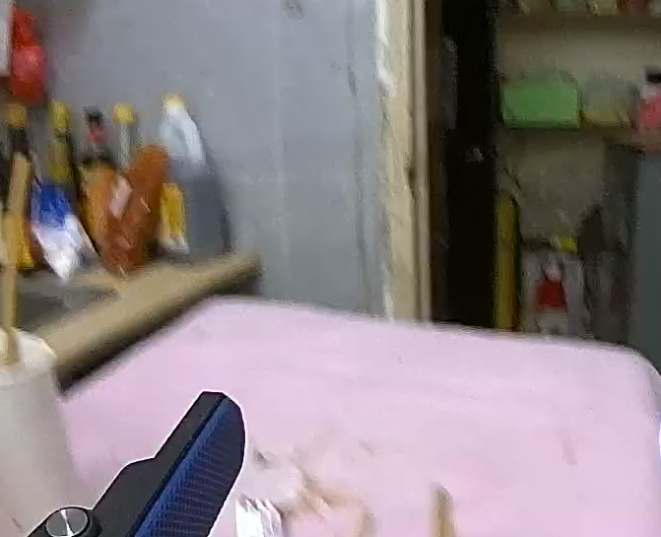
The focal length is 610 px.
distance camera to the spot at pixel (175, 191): 34.3 inches
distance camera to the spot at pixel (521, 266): 75.3 inches
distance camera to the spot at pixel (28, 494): 10.3 inches
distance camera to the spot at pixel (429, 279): 36.5 inches
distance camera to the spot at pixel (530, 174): 78.6 inches
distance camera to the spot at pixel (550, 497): 12.8 inches
